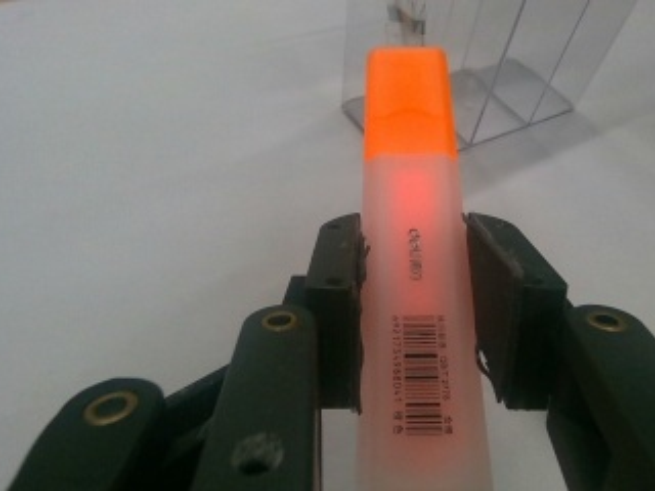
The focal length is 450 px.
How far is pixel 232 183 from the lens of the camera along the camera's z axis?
0.20m

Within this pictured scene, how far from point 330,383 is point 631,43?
0.35 metres

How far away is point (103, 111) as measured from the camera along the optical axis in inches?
8.95

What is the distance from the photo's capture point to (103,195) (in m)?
0.19

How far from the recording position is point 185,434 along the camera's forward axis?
68mm

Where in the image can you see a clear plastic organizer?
(508, 72)

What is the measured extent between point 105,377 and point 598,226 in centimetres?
20.4

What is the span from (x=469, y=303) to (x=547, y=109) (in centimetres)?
19.0

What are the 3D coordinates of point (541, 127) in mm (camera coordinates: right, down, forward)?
(118, -65, 234)

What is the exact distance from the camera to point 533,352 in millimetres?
73

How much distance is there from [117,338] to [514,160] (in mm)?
190

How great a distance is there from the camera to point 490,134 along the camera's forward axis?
21.8 centimetres

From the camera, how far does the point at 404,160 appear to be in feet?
0.30

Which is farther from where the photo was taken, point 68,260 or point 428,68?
point 68,260

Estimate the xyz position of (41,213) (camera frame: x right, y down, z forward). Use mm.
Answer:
(-112, -13, 186)

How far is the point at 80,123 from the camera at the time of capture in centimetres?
22.1

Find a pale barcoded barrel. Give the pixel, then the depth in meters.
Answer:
(414, 256), 0.085 meters

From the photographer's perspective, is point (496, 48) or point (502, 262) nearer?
point (502, 262)

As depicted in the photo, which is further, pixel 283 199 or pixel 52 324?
pixel 283 199
